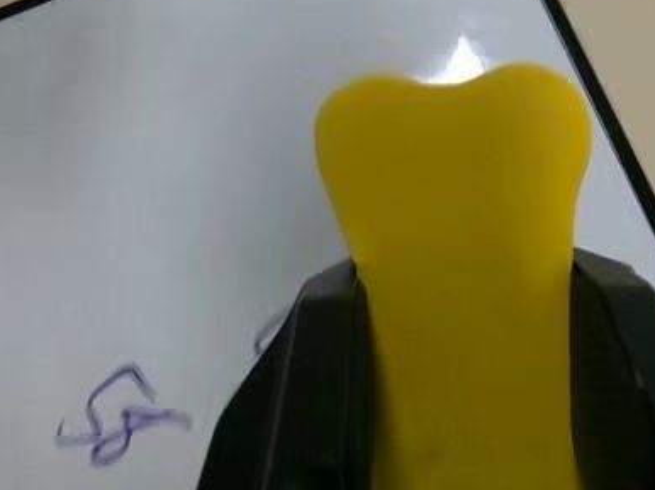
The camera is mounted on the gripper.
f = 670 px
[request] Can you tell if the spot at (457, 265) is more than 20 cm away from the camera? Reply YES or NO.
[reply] NO.
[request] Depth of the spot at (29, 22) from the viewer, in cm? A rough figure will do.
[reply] 20 cm.
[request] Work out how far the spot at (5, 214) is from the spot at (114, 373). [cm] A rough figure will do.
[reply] 6 cm.
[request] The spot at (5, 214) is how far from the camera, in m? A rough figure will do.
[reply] 0.19 m.
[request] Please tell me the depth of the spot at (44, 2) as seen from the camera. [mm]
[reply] 200 mm.
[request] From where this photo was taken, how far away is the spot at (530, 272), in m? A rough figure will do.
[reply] 0.08 m.
